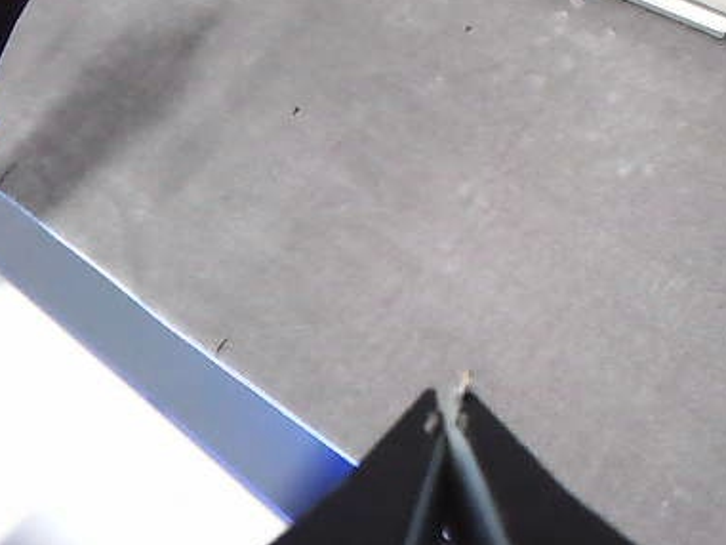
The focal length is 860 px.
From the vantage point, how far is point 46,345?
0.558m

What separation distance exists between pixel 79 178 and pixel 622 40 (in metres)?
0.368

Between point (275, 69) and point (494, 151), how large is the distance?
0.171 m

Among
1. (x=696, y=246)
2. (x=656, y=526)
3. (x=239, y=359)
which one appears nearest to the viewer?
(x=656, y=526)

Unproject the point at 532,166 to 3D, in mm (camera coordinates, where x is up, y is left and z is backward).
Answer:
(61, -98, -489)

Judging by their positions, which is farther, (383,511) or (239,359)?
(239,359)

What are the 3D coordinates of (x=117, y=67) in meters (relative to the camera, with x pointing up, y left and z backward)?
(0.147, 0.174, -0.632)

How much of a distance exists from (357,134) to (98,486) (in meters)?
0.254

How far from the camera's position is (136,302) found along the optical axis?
0.553 m

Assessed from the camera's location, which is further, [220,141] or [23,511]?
[220,141]

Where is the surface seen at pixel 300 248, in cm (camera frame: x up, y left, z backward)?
(1.4, 3.8, -52.2)

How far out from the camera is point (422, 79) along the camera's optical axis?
0.538 meters

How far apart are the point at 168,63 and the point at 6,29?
0.108 m

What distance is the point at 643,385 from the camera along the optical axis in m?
0.422

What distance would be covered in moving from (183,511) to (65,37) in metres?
0.374

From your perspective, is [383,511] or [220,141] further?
[220,141]

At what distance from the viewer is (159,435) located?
20.05 inches

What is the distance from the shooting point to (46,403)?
540 mm

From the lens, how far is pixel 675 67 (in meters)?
0.480

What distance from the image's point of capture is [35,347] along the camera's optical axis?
55.9 cm

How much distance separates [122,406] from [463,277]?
21.5cm

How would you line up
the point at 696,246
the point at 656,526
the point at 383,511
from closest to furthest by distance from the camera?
the point at 383,511, the point at 656,526, the point at 696,246

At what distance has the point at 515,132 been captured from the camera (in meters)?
0.501
